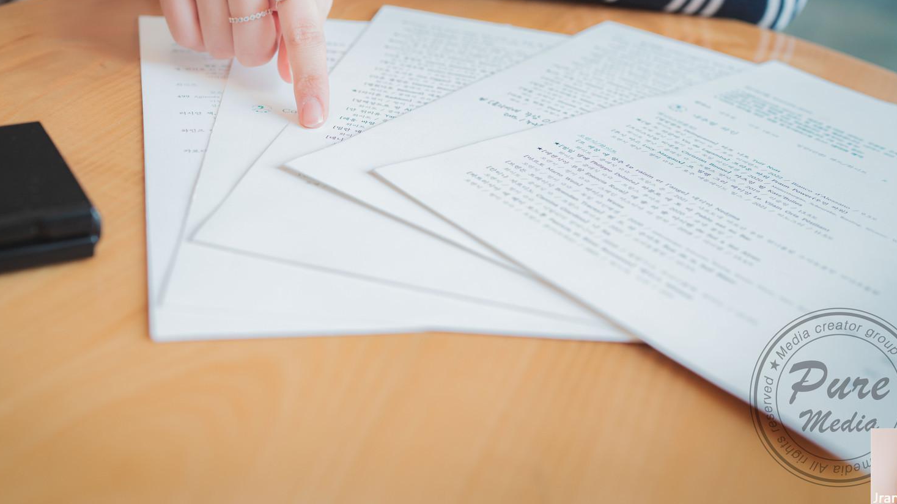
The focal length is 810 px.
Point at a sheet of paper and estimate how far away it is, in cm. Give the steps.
Location: (266, 281)
Endpoints: (141, 21), (507, 334)
Span in pixels = sqrt((507 - 141)**2 + (334 - 21)**2) = 482 px
Actual span ~ 20.5 cm
Depth = focal length * actual span / span in pixels = 810 * 20.5 / 482 = 34.5 cm
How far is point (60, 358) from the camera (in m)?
0.311
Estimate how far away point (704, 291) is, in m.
0.356
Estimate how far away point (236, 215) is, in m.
0.375
